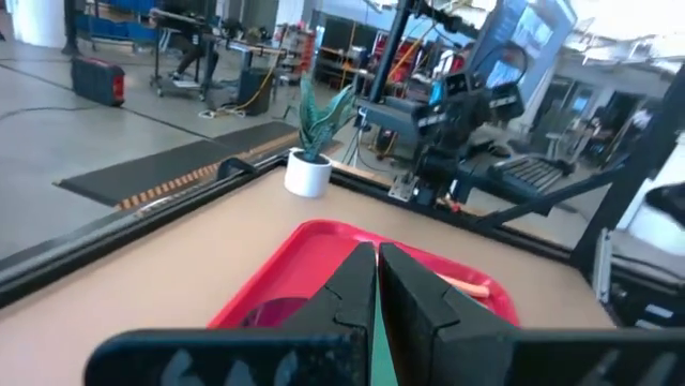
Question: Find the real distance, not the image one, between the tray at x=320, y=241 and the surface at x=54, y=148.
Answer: 310.3 centimeters

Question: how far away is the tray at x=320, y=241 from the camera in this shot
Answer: 56.7 centimeters

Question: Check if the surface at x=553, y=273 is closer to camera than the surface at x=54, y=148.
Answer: yes

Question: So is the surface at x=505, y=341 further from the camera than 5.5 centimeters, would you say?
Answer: no

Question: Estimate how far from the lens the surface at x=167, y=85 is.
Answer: 479.7 centimeters

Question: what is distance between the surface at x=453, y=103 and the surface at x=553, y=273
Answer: 38.1 centimeters

